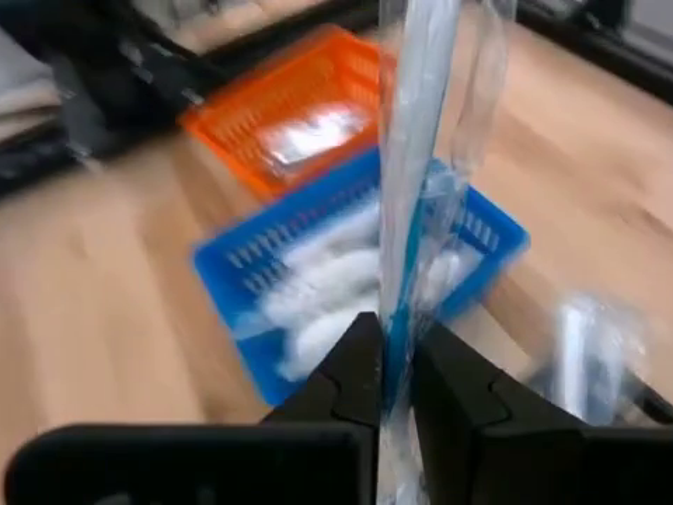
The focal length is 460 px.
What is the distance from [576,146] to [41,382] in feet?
1.330

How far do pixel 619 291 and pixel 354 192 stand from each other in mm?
171

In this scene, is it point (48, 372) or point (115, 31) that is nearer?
point (48, 372)

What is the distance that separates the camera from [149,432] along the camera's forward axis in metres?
0.035

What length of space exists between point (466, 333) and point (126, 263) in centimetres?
24.9

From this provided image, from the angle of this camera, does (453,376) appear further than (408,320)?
No

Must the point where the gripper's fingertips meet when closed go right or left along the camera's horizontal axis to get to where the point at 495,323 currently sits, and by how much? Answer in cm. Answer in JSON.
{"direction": "right", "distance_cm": 7.9}

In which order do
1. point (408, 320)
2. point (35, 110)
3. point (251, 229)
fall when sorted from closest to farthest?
point (408, 320)
point (251, 229)
point (35, 110)

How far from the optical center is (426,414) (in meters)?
0.081

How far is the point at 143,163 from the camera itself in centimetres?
41.1

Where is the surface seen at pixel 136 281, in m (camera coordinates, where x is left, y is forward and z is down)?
(0.144, 0.333, 0.021)

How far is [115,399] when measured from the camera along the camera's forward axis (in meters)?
0.280

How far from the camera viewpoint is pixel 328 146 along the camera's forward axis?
341 mm

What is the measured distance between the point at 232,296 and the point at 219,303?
0.70 inches

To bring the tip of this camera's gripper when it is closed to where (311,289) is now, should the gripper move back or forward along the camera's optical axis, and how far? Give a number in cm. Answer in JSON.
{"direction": "forward", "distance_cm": 12.3}

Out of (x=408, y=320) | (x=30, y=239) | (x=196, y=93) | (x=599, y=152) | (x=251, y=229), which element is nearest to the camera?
(x=408, y=320)

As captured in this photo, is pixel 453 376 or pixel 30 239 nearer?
pixel 453 376

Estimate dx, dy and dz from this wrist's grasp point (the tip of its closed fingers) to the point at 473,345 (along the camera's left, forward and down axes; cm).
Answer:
(-6.4, 15.0, 3.4)

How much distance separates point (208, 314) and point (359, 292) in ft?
0.409

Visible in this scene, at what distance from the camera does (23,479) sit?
0.121 ft

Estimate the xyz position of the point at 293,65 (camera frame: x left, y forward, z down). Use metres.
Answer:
(0.035, 0.373, -0.152)

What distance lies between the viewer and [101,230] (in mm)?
371

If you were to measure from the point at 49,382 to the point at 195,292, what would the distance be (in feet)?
0.346

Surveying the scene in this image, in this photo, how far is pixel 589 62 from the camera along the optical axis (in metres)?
0.386

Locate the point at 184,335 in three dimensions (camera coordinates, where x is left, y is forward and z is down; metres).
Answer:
(0.098, 0.299, 0.054)

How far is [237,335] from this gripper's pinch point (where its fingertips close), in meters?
0.142

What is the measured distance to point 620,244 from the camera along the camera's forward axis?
0.916 ft
